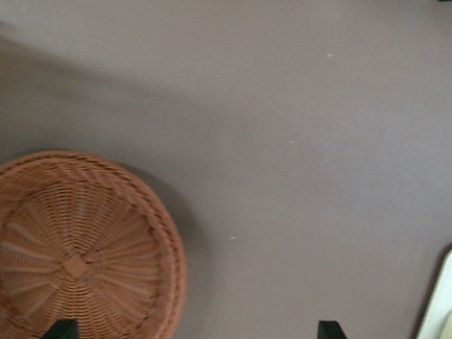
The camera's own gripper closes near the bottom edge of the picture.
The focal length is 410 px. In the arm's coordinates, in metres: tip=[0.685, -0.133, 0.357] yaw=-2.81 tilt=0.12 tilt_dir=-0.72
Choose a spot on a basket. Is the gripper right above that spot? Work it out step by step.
Basket: pixel (63, 236)
Going straight down, the gripper lands at: (236, 220)
Offset right in the picture ≈ -0.220 m
Offset up in the picture ≈ -0.017 m
Picture right, in the arm's axes = (cos(yaw), sin(yaw)) = (cos(-2.81), sin(-2.81)) = (-0.946, -0.326)
Picture up, in the arm's axes = (-sin(yaw), cos(yaw)) = (0.326, -0.946)
Move = offset right × picture right + offset up × picture up = -0.220 × (-0.946, -0.326) + (-0.017) × (0.326, -0.946) = (0.203, 0.088) m
Target = tip + move = (0.685, -0.133) + (0.203, 0.088) = (0.888, -0.045) m
Length of the move = √(0.203² + 0.088²) = 0.221 m
Lined up (within 0.02 m)? 0.221 ≥ 0.02, so no
